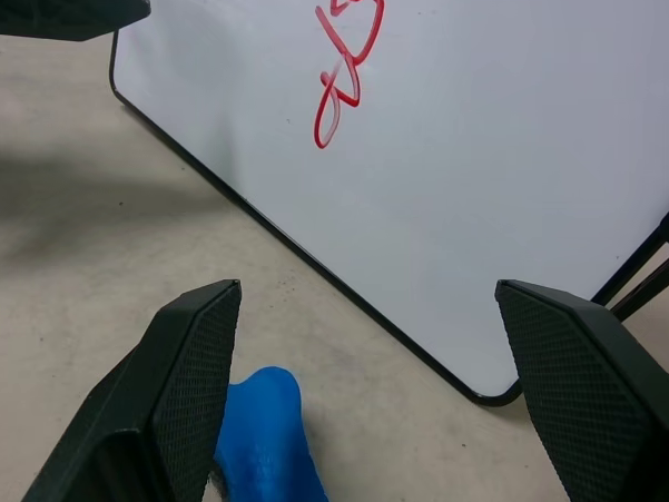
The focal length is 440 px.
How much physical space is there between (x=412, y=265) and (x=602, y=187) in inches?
2.99

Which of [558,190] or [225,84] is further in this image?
[225,84]

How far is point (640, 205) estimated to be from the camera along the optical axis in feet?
0.446

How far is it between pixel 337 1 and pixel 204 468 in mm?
177

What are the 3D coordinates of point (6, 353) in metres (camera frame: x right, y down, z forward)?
(-0.114, 0.036, 0.148)

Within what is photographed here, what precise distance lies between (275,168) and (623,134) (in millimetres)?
148

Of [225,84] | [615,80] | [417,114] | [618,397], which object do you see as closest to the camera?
[618,397]

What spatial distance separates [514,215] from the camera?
0.520ft

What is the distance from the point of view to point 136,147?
0.269 m

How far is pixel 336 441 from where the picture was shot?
0.161 meters

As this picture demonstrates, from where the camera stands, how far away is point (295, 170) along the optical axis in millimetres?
214

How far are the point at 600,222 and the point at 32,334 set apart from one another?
201 mm

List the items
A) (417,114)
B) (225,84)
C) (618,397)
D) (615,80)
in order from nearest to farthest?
(618,397) < (615,80) < (417,114) < (225,84)

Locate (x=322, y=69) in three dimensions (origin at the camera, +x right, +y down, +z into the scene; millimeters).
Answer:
(-5, -80, 192)

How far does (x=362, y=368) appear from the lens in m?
0.189

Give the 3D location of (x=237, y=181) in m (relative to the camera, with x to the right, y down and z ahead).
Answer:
(-0.054, -0.038, 0.242)

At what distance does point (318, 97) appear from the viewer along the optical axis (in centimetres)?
19.6

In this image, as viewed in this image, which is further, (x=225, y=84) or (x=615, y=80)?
(x=225, y=84)

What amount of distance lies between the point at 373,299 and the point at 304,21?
0.129 metres

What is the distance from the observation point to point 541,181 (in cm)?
15.1

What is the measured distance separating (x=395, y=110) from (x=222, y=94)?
0.104 metres

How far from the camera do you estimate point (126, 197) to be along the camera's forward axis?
9.06 inches
